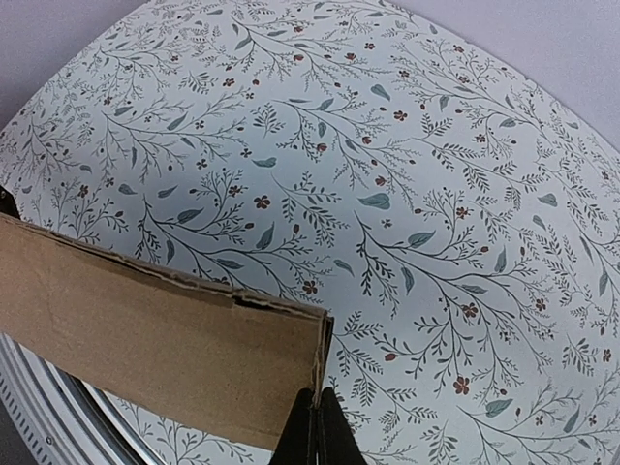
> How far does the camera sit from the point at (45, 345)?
118 millimeters
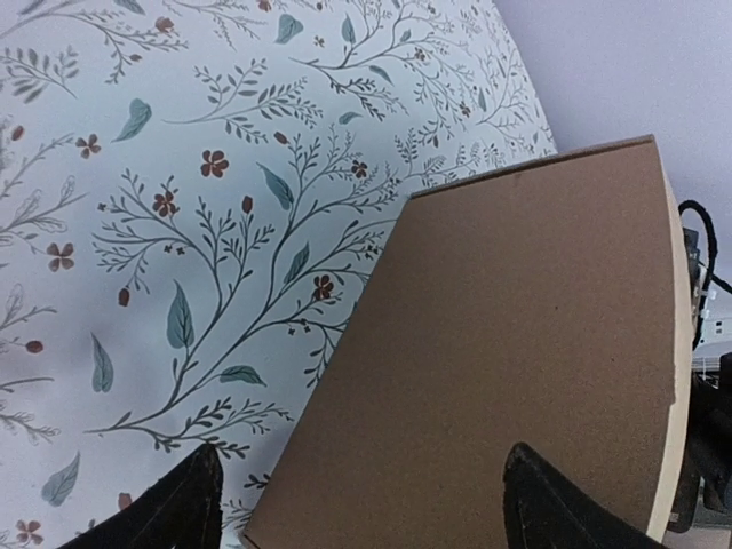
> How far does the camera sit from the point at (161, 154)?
175 millimeters
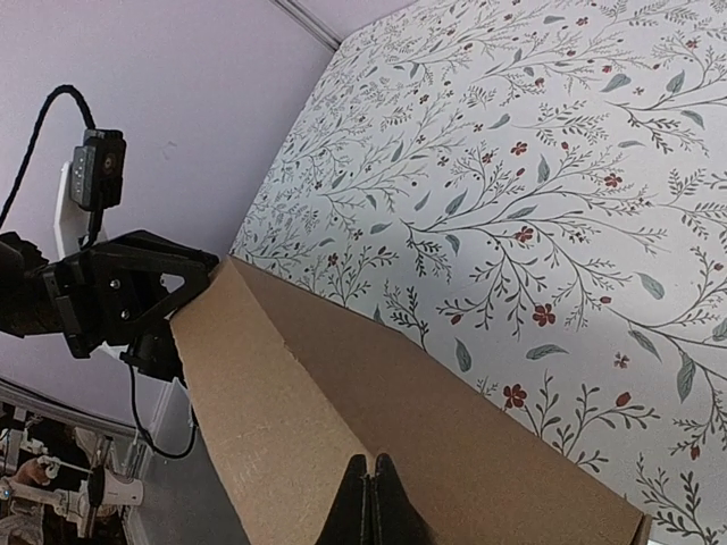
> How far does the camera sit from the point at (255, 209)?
730 millimeters
